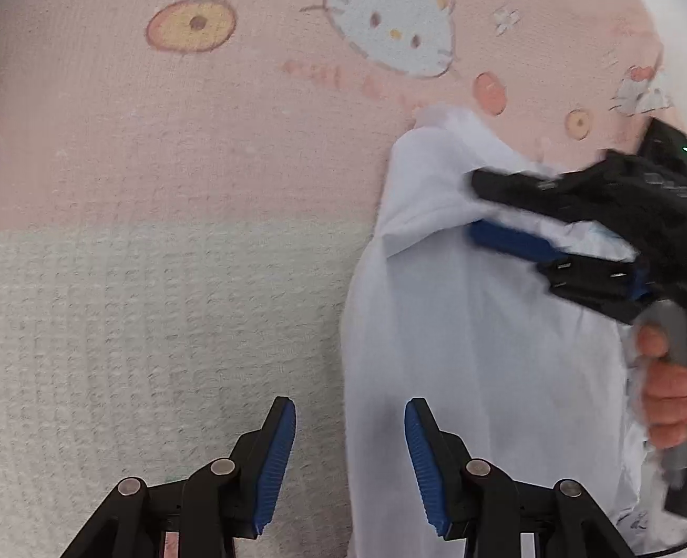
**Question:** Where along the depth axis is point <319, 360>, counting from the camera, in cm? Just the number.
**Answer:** 16

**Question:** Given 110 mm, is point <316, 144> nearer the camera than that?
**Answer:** no

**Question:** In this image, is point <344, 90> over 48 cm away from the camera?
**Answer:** no

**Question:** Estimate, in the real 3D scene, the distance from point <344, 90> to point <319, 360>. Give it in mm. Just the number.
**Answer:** 200

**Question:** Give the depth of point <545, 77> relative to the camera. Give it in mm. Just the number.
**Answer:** 312

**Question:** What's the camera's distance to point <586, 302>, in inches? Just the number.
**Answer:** 5

